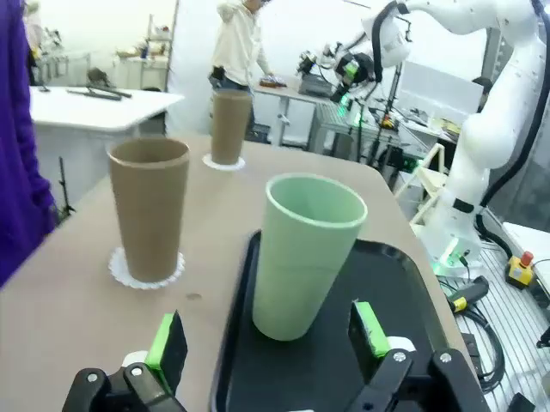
[INFO] viewer distance to the white scalloped paper doily at (x=123, y=267): 0.358 metres
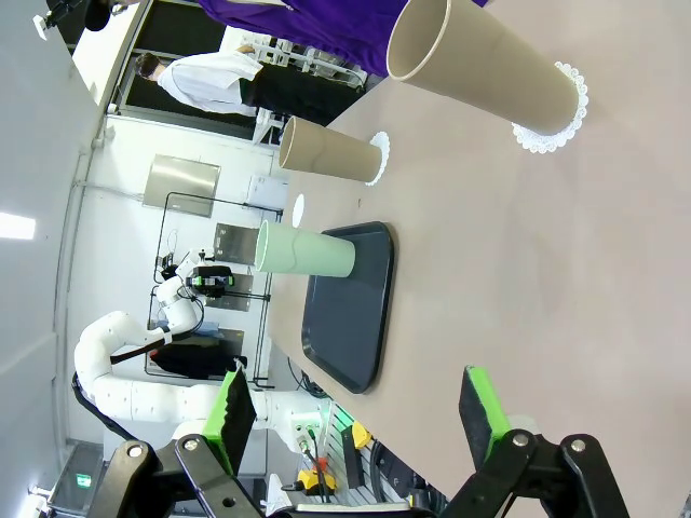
[INFO] viewer distance to the tan cup at (x=486, y=66): 0.241 metres
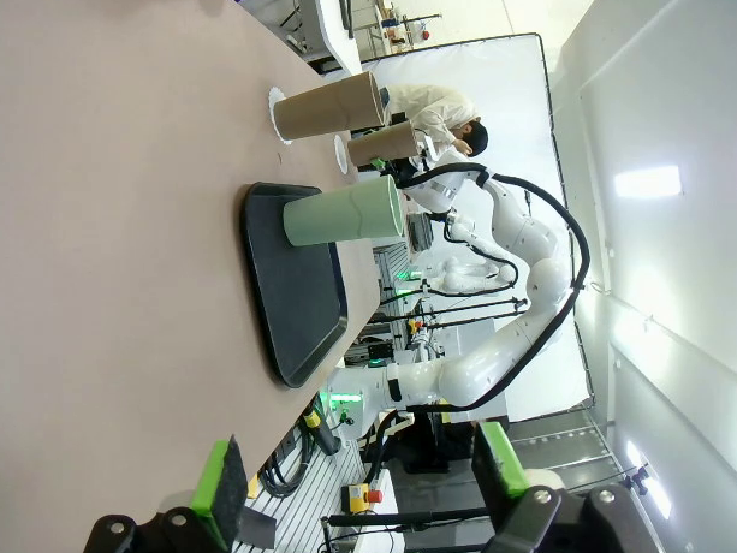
[INFO] viewer distance to the beige table at (x=107, y=229): 0.272 metres
